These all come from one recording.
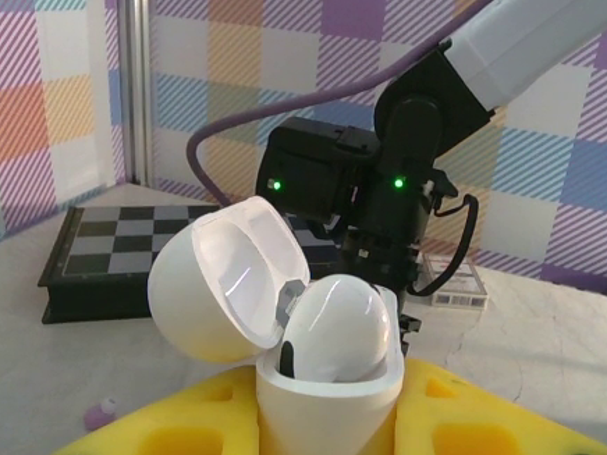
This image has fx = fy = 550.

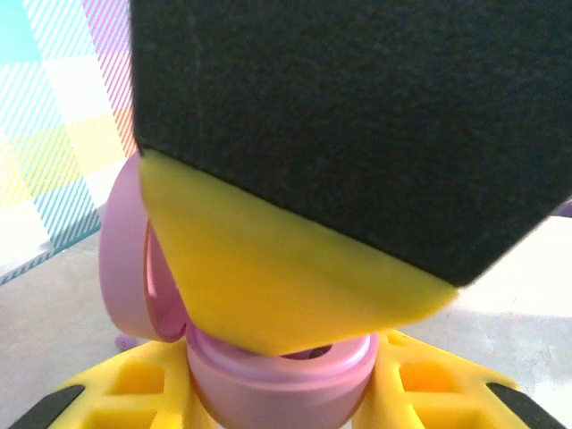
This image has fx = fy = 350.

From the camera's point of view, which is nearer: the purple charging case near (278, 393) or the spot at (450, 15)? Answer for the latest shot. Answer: The spot at (450, 15).
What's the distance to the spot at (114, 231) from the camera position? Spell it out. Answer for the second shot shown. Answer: Five centimetres.
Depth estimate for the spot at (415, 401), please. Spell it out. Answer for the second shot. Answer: Six centimetres.
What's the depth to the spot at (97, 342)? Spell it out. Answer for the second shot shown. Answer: Thirty-six centimetres.
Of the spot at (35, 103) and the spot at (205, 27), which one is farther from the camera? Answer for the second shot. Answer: The spot at (35, 103).
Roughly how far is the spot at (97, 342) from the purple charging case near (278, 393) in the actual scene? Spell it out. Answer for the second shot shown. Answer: Thirty-seven centimetres.
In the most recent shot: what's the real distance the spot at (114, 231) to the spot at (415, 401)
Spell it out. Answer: Five centimetres.
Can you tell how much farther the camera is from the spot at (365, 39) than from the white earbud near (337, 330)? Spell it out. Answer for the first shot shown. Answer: Sixty-four centimetres.
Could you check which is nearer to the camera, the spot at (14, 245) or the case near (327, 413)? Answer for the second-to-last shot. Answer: The case near (327, 413).
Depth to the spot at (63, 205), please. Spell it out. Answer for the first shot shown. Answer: Eighty centimetres.
